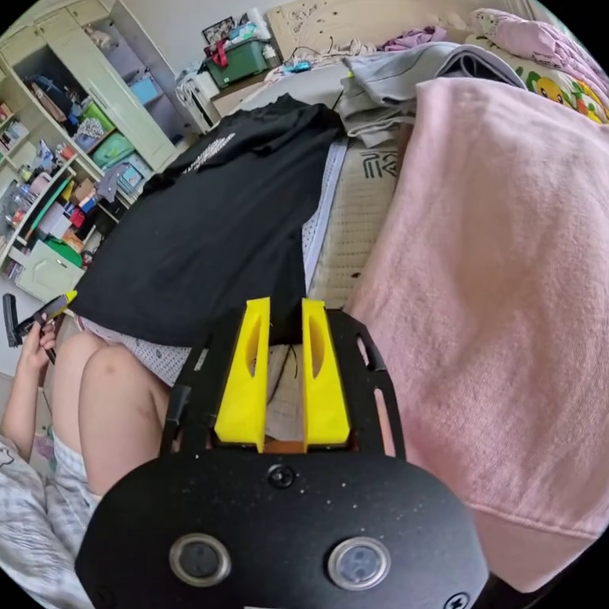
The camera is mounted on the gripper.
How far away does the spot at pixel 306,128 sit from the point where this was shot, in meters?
0.323 m or so.

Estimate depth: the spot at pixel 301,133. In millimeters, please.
It's about 325 mm away.

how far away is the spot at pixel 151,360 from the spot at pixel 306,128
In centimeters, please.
Just about 44.7 cm.

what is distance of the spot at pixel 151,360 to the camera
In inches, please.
The depth is 9.3 in.

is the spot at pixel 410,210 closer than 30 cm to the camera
yes

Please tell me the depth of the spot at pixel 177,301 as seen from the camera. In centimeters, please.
Maybe 22.4 cm.

